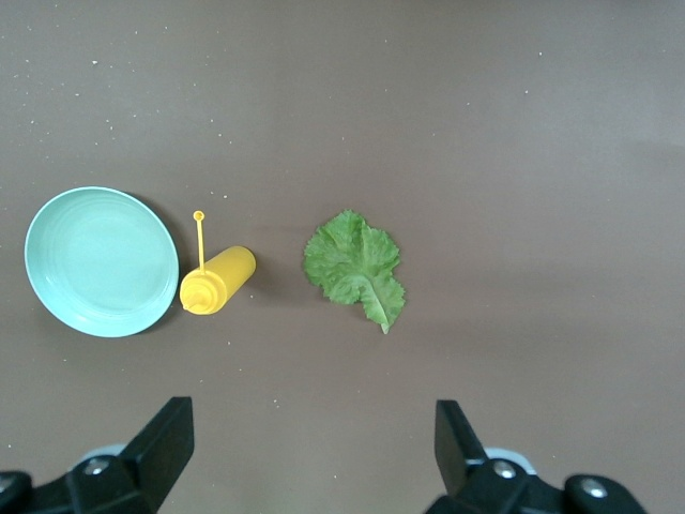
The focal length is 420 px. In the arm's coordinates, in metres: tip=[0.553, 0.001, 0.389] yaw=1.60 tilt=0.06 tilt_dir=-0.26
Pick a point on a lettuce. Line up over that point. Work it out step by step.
Lettuce: pixel (350, 257)
Where the gripper would land: (338, 254)
Gap right in the picture: about 0.015 m
Gap up in the picture: about -0.004 m
Picture right, in the arm's axes = (cos(yaw), sin(yaw)) = (cos(1.60), sin(1.60)) = (-0.029, 1.000)
Picture up, in the arm's axes = (-sin(yaw), cos(yaw)) = (-1.000, -0.029)
Move = gap right * picture right + gap up * picture up = 0.015 * (-0.029, 1.000) + (-0.004) * (-1.000, -0.029) = (0.004, 0.015) m
Target = tip + move = (0.553, 0.001) + (0.004, 0.015) = (0.557, 0.016) m
Length of the move = sqrt(0.004^2 + 0.015^2) = 0.016 m
Lined up to begin with (within 0.02 m)? 0.016 < 0.02, so yes
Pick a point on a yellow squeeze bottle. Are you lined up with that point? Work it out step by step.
Yellow squeeze bottle: pixel (212, 283)
Where the gripper would land: (338, 254)
Gap right in the picture: about -0.122 m
Gap up in the picture: about -0.005 m
Picture right, in the arm's axes = (cos(yaw), sin(yaw)) = (cos(1.60), sin(1.60)) = (-0.029, 1.000)
Picture up, in the arm's axes = (-sin(yaw), cos(yaw)) = (-1.000, -0.029)
Move = gap right * picture right + gap up * picture up = -0.122 * (-0.029, 1.000) + (-0.005) * (-1.000, -0.029) = (0.009, -0.122) m
Target = tip + move = (0.553, 0.001) + (0.009, -0.122) = (0.562, -0.121) m
Length of the move = sqrt(0.009^2 + (-0.122)^2) = 0.122 m
Lined up (within 0.02 m)? 0.122 >= 0.02, so no
